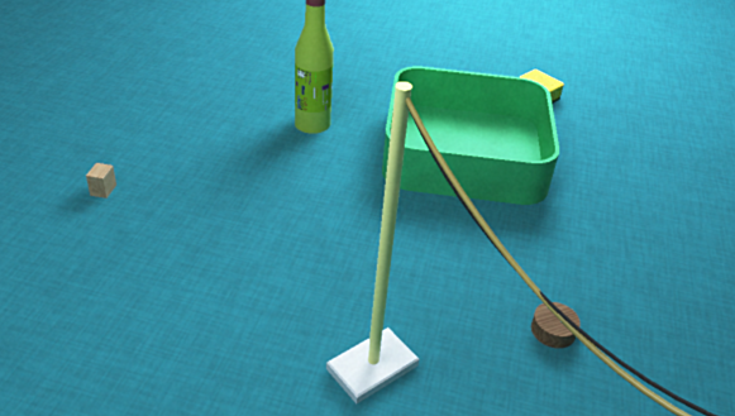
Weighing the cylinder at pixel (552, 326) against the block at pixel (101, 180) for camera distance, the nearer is the cylinder.
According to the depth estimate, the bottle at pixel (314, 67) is 109.5 cm from the camera.
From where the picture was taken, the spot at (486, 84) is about 121.3 cm away.
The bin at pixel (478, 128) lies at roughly 121.1 cm from the camera.
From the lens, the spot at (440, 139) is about 117.8 cm away.
